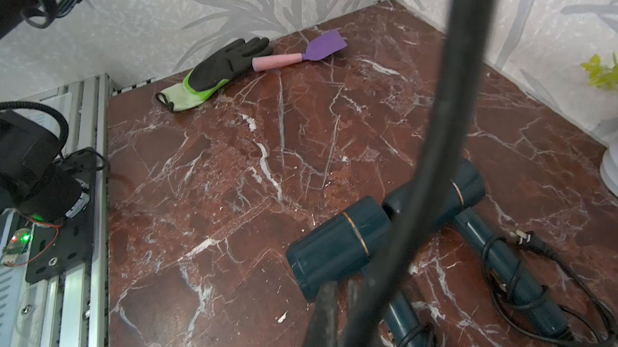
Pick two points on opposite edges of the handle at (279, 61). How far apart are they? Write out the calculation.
Physical size ≈ 10.3 cm
Opposite edges: (252, 65), (302, 58)
Apparent size = sqrt((302 - 252)^2 + (65 - 58)^2) = 50 px
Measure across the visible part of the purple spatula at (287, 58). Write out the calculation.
Physical size ≈ 19.7 cm
Opposite edges: (254, 70), (343, 39)
Apparent size = sqrt((343 - 254)^2 + (70 - 39)^2) = 94 px
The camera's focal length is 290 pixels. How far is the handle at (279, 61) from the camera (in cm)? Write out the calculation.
Distance = focal length * physical size / apparent size = 290 * 10.3 / 50 = 59.7 cm
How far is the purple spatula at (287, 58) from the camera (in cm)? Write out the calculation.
Distance = focal length * physical size / apparent size = 290 * 19.7 / 94 = 60.8 cm
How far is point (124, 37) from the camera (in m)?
0.61
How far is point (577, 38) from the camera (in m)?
0.46
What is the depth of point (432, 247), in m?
0.36
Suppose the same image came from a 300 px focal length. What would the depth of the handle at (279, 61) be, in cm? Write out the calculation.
Distance = focal length * physical size / apparent size = 300 * 10.3 / 50 = 61.8 cm
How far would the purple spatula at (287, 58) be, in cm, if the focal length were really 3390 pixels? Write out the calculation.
Distance = focal length * physical size / apparent size = 3390 * 19.7 / 94 = 710.5 cm
